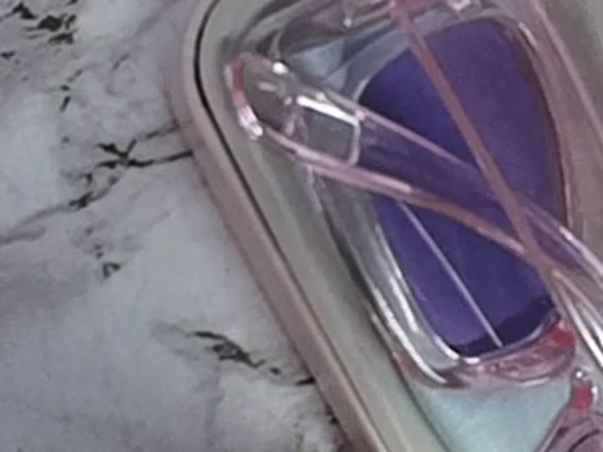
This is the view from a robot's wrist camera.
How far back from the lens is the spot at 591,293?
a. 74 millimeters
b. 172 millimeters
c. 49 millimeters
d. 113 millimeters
d

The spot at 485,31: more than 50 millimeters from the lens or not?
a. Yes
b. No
a

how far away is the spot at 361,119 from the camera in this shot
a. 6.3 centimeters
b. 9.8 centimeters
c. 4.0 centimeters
b

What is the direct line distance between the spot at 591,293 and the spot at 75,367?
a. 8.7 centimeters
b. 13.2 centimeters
a

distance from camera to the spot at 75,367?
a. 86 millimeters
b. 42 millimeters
a

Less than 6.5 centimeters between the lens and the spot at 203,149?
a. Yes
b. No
b

